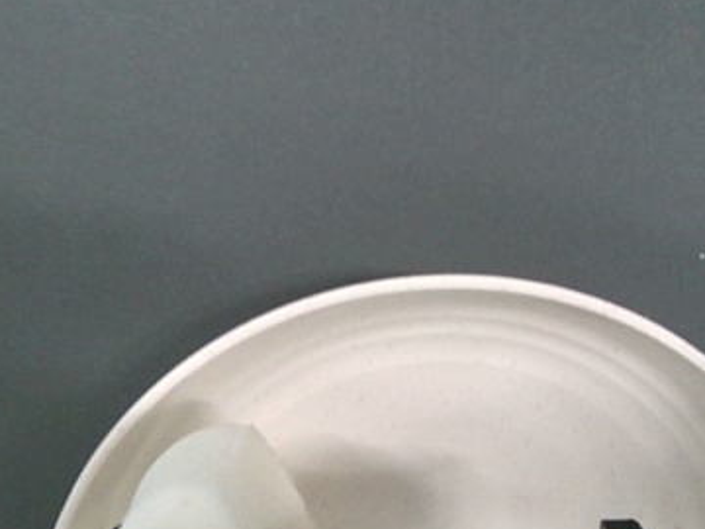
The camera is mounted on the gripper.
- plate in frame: True
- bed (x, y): Not found
